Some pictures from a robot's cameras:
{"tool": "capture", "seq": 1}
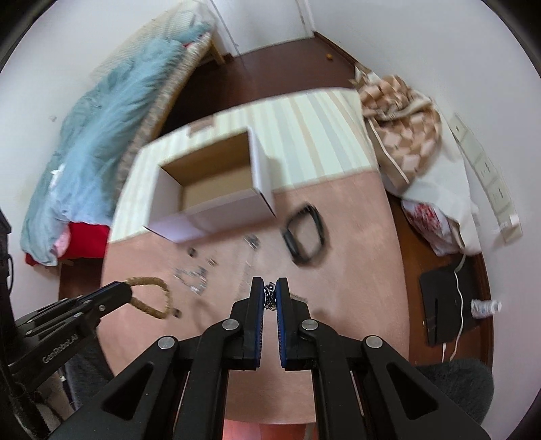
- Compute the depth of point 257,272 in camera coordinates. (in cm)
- About 26.5 cm
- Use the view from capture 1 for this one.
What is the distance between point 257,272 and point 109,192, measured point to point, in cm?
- About 49.4 cm
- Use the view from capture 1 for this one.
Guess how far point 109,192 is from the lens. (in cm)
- About 45.0 cm
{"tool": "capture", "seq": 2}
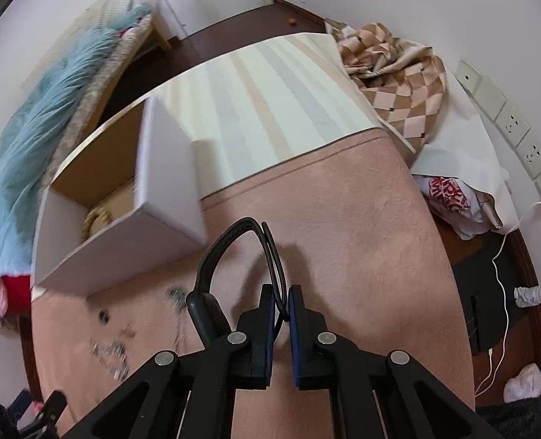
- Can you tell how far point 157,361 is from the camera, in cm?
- About 5.8 cm
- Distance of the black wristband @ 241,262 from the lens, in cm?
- About 15.7 cm
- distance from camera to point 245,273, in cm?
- About 15.3 cm
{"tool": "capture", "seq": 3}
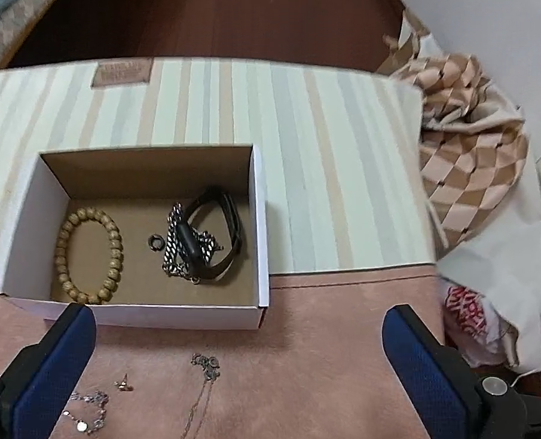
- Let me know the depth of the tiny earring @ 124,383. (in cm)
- About 23.9 cm
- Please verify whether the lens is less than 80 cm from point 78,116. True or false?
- True
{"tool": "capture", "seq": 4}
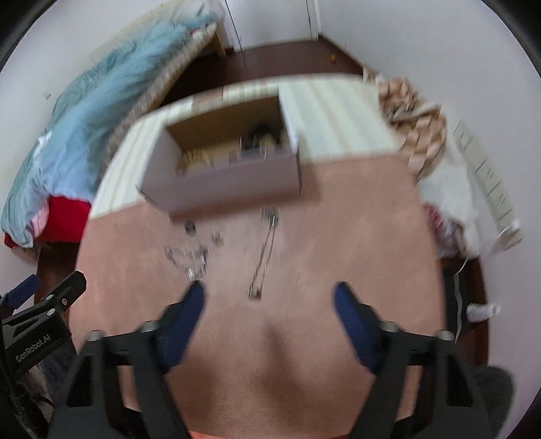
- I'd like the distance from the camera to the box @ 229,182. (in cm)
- About 21.2 cm
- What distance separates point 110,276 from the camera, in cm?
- About 24.3 cm
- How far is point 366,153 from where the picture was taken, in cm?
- About 24.6 cm
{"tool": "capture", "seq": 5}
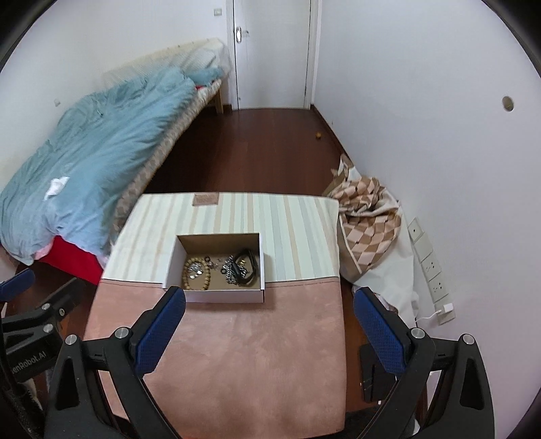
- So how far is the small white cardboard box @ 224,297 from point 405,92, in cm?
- About 101.3 cm
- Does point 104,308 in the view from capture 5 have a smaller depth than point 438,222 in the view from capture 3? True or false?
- True
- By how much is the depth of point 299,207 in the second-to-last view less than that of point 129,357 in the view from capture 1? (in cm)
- 3.6 cm
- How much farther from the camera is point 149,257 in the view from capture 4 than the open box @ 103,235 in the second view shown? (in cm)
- 13.0 cm
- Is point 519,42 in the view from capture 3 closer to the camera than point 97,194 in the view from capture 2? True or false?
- False
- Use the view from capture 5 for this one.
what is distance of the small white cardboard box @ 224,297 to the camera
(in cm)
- About 34.9 cm
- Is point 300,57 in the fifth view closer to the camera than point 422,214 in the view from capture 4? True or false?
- False
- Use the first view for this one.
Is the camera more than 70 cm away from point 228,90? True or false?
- True
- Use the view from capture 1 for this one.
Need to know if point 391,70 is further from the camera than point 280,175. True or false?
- True
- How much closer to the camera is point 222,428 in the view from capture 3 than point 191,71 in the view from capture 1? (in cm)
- 74.2 cm
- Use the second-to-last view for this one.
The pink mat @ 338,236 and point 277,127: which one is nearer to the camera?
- The pink mat @ 338,236
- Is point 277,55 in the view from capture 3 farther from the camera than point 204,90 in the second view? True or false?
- True
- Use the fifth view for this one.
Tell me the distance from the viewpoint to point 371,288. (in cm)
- About 68.9 cm
